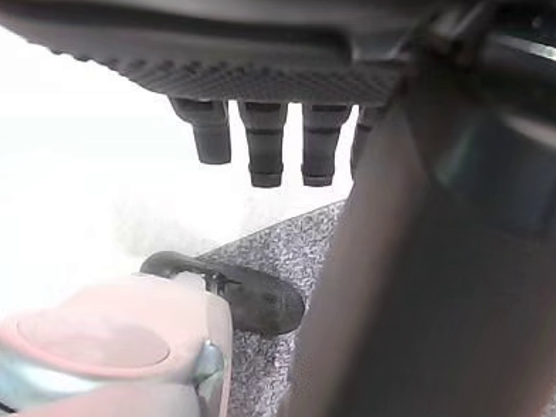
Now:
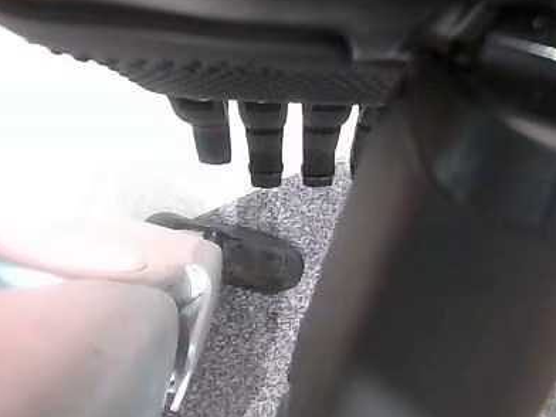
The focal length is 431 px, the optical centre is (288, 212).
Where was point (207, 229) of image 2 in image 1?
[209, 271]
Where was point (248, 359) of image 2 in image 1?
[245, 404]
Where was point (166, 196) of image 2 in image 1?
[168, 235]
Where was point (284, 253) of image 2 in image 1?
[284, 295]
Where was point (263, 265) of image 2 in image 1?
[263, 309]
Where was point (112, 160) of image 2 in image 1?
[116, 198]
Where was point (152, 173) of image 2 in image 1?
[155, 212]
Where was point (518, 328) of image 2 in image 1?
on the gripper
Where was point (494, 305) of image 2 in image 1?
on the gripper
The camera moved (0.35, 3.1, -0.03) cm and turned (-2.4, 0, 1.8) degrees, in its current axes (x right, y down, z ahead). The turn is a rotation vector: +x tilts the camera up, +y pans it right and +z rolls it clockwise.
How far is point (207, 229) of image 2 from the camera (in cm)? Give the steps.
In image 1: (209, 271)
Lens distortion: small
With the camera's turn undone = (209, 271) rotated by (2.4, 0, -1.8) degrees = (211, 255)
Shift in y = 255 - 229 = 26 px
Pixels from centre = 255 - 212 = 43 px
Depth = (focal length * move down - pixels from centre * move ahead) / shift = (431 * 3.1 - 43 * (-0.03)) / 26 = (1336.1 - (-1.29)) / 26 = 1337.39 / 26 = 51.4 cm
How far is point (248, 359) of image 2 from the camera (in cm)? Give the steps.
In image 1: (245, 404)
Lens distortion: small
With the camera's turn undone = (245, 404) rotated by (2.4, 0, -1.8) degrees = (251, 384)
Shift in y = 384 - 359 = 25 px
Pixels from centre = 384 - 212 = 172 px
Depth = (focal length * move down - pixels from centre * move ahead) / shift = (431 * 3.1 - 172 * (-0.03)) / 25 = (1336.1 - (-5.16)) / 25 = 1341.26 / 25 = 53.7 cm
